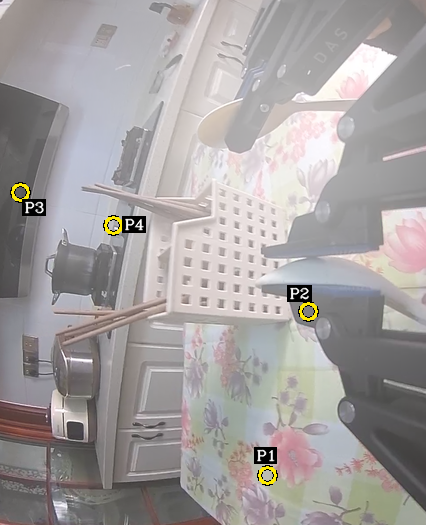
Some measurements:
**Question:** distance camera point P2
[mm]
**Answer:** Looks like 88 mm.

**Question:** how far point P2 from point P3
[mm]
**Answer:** The distance is about 1231 mm.

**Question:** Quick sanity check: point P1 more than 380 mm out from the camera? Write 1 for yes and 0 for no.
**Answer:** 0

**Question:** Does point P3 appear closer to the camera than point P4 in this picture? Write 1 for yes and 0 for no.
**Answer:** 1

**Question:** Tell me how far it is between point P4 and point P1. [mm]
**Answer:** They're about 1179 mm apart.

